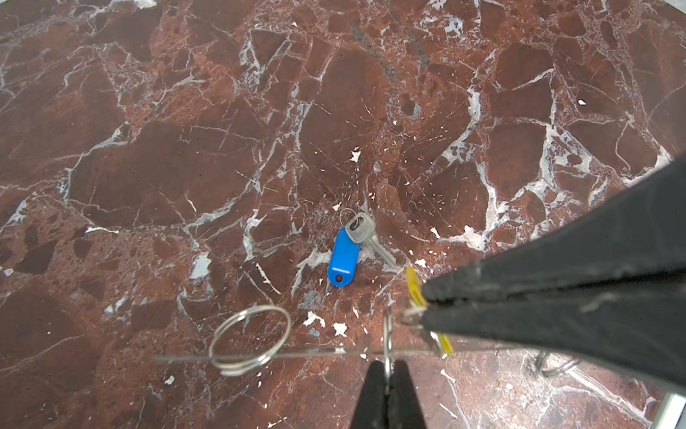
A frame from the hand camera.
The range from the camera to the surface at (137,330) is 0.287 meters.
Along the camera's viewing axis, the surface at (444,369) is 0.255 meters out.
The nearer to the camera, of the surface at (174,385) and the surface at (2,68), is the surface at (174,385).
